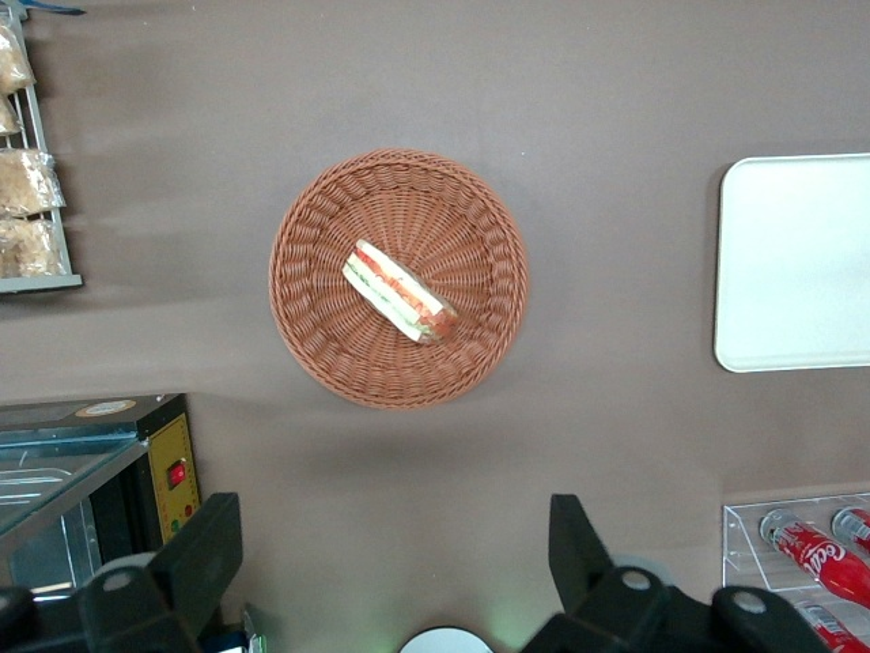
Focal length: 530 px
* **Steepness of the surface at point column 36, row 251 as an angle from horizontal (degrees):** 11
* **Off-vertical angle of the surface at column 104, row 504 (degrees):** 86
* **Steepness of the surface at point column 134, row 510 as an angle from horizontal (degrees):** 17
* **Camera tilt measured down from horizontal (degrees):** 82
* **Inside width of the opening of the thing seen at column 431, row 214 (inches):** 10.7
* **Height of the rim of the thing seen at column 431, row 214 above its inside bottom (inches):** 1.7
